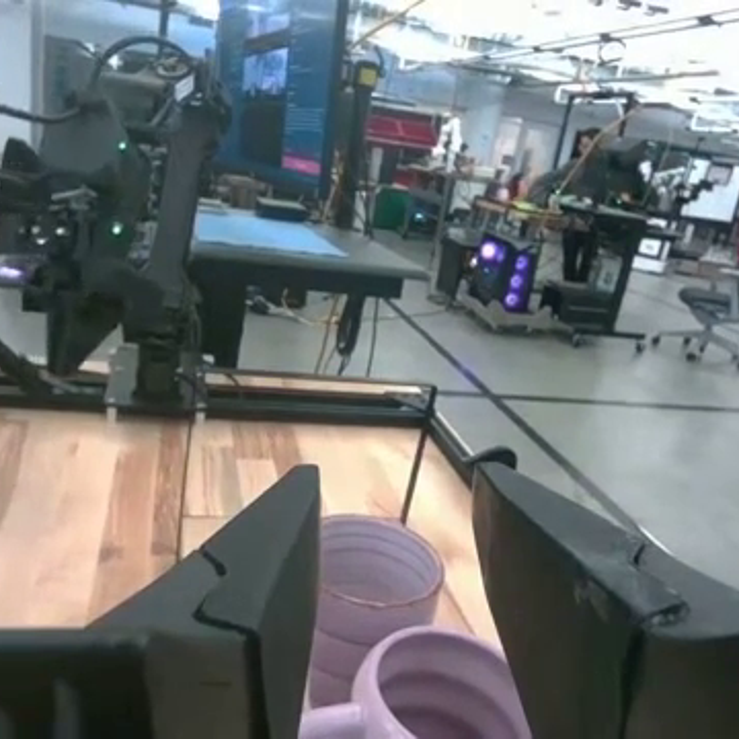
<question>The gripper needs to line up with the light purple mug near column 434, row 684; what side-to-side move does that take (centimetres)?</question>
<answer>Right 3.8 cm.</answer>
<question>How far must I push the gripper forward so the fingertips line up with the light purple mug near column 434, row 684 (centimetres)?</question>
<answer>Around 15.0 cm.</answer>
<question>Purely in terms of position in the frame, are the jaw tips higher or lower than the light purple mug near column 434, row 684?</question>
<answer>Higher.</answer>
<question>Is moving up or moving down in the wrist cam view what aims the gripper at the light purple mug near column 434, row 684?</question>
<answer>Down.</answer>
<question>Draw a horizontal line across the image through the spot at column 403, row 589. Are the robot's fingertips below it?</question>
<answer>No.</answer>
